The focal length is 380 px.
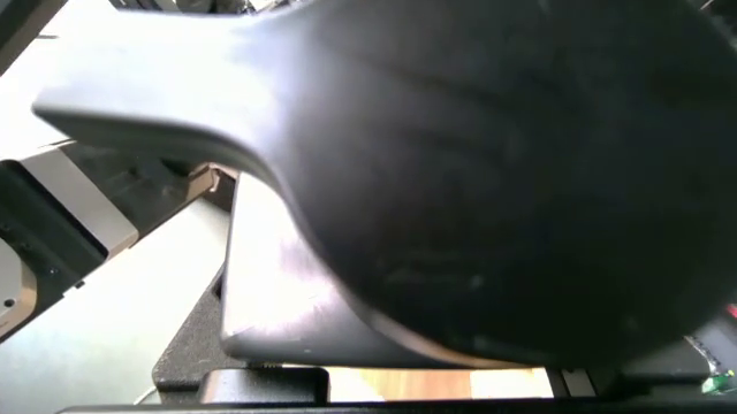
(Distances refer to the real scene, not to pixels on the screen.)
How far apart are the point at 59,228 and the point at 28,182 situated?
0.061m

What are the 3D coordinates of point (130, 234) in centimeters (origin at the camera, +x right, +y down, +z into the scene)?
(-32.0, 3.8, 49.9)

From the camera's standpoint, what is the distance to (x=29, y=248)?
41.4 centimetres

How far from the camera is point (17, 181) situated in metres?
0.419

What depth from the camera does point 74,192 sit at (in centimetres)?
46.3

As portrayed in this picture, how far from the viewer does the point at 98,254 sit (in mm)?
462

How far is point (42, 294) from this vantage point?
410 millimetres

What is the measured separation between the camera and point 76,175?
47.5 cm

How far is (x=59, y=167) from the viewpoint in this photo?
1.511 feet

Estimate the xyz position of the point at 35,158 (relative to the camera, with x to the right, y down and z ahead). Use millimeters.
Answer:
(-397, -57, 439)

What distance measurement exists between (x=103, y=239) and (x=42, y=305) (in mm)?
93

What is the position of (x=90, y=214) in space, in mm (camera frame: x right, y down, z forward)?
(-352, 11, 467)

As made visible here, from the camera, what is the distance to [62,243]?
43.8cm

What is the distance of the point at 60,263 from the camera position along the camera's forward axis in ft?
1.419
